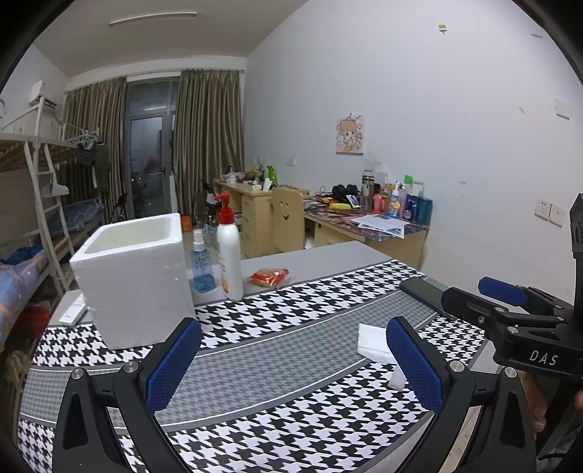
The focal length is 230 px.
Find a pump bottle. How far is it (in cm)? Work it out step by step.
Pixel: (229, 254)
Opposite edges: (217, 248), (240, 245)
Size in the image = √((240 - 217)² + (248 - 245)²) = 23 px
Real size ≈ 4.1 cm
Distance = focal length · real size / size in the image = 230 · 4.1 / 23 = 41.0 cm
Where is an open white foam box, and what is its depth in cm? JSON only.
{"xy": [135, 276], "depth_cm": 23.7}
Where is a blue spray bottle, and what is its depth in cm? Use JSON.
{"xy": [202, 266], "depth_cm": 41.9}
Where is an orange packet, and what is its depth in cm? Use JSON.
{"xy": [269, 276], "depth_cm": 46.6}
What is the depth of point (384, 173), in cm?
129.3
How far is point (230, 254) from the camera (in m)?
0.38
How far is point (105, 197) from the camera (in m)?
2.53
